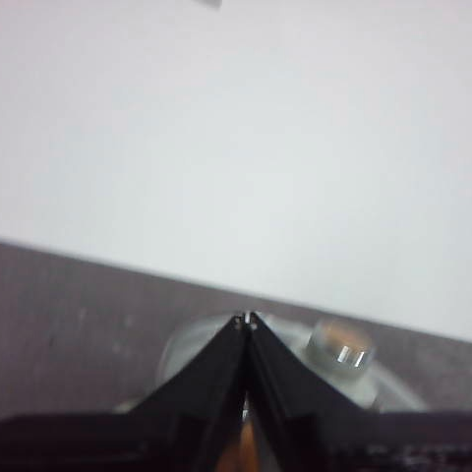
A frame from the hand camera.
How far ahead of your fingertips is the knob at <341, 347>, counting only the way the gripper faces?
Approximately 14.5 centimetres

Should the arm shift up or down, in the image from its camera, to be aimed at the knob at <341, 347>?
Down

